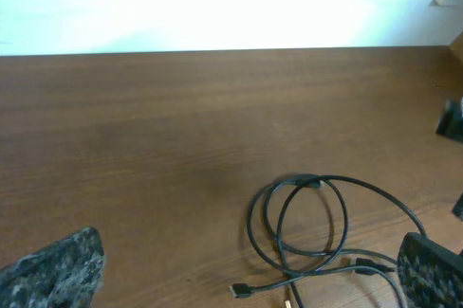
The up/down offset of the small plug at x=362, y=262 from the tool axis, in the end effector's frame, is 0.285 m down.
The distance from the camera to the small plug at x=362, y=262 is 0.444 m.
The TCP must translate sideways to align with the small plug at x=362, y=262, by 0.154 m to the right.
